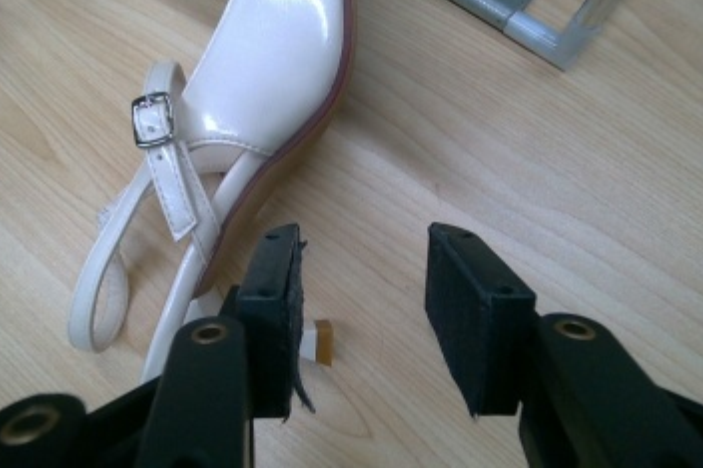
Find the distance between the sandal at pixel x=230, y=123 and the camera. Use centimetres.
roughly 14.0cm
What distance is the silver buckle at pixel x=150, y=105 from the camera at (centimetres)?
roughly 12.9cm
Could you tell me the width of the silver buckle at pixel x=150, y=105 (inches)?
roughly 0.4in
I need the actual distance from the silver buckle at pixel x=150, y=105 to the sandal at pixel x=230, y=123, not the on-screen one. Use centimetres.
roughly 2.4cm
